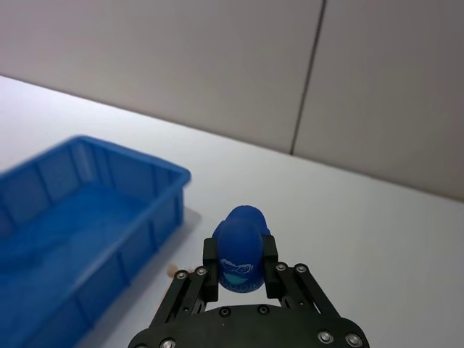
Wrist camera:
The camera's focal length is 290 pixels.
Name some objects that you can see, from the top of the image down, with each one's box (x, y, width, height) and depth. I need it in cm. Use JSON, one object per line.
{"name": "blue plastic bin", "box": [0, 136, 190, 212], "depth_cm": 35.1}
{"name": "small beige object", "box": [167, 264, 11, 14], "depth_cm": 30.3}

